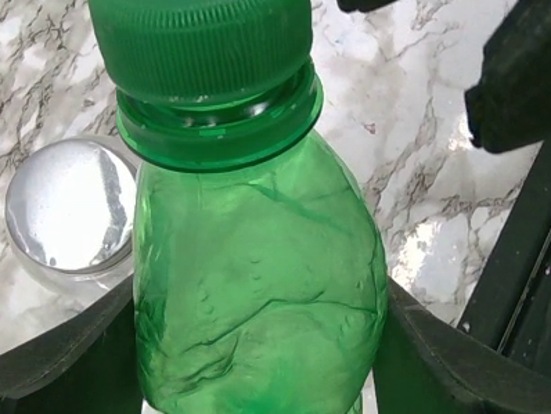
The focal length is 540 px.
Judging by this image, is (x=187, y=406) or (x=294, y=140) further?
(x=187, y=406)

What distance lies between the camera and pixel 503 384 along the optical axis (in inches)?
2.91

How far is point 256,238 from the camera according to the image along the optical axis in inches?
3.55

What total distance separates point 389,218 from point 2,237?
0.788 ft

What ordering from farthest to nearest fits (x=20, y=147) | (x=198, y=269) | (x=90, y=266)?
(x=20, y=147) > (x=90, y=266) > (x=198, y=269)

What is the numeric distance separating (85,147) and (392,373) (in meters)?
0.154

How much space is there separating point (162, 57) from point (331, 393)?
7.9 cm

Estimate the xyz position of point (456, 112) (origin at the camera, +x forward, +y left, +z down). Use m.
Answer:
(0.366, -0.122, -0.064)

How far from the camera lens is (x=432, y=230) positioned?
0.349m

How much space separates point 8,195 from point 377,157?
0.740ft

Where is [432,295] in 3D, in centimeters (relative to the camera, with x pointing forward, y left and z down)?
(34.1, -10.0, 5.6)

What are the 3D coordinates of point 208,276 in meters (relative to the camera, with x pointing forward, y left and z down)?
(0.093, 0.011, 0.012)

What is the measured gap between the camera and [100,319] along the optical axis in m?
0.110

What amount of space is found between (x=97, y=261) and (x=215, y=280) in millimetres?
127

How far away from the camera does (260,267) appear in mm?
92

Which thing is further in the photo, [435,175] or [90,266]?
[435,175]

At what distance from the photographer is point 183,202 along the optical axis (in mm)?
89

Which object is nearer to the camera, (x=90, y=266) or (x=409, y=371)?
(x=409, y=371)

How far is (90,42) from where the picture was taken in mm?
356

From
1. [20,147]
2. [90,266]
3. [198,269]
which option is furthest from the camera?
[20,147]

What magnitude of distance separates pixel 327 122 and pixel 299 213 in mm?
272

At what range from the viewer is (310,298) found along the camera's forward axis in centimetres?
9.8

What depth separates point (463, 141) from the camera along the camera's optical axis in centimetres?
36.2
